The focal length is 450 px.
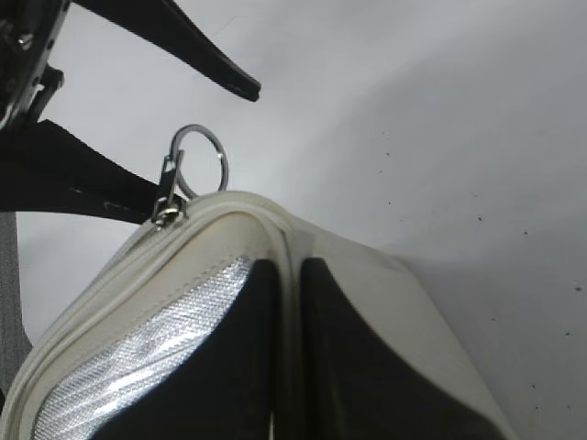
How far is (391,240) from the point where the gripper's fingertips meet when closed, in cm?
13.9

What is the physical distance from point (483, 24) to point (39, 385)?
0.268 metres

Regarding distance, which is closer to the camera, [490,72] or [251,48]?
[490,72]

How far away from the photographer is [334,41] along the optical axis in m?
0.306

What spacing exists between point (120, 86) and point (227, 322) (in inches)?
15.22

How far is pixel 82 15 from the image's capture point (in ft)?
1.606

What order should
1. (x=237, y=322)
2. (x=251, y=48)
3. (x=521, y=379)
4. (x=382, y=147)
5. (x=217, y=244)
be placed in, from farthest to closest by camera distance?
1. (x=251, y=48)
2. (x=382, y=147)
3. (x=521, y=379)
4. (x=217, y=244)
5. (x=237, y=322)

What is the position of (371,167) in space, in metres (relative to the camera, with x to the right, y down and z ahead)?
(0.045, -0.021, 0.267)

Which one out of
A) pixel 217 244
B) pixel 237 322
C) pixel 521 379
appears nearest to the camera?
pixel 237 322

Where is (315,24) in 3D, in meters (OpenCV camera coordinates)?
(0.014, -0.126, 0.318)

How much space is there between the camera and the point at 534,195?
0.219m

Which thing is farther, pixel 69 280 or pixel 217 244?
pixel 69 280

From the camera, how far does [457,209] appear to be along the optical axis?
235 millimetres

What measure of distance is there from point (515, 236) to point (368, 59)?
142mm

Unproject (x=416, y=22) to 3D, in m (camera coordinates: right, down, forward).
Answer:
(0.074, -0.111, 0.277)

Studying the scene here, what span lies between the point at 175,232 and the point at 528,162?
18.0 cm

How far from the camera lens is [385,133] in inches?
10.55

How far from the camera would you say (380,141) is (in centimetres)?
26.8

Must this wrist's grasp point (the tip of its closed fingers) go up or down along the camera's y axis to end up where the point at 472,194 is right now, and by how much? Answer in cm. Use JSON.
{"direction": "up", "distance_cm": 3.0}

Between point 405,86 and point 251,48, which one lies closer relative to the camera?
point 405,86

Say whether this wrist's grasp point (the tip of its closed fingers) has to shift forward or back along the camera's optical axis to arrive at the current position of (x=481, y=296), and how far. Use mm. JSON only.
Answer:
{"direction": "forward", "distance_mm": 98}

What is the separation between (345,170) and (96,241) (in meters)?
0.225

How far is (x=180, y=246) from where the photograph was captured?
125 millimetres

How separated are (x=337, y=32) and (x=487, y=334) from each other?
0.688 ft

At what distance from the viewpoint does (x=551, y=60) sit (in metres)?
0.231

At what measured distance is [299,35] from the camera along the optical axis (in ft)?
1.062

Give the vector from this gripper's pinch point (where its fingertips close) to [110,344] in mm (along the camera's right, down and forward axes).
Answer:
(-51, 14, 6)
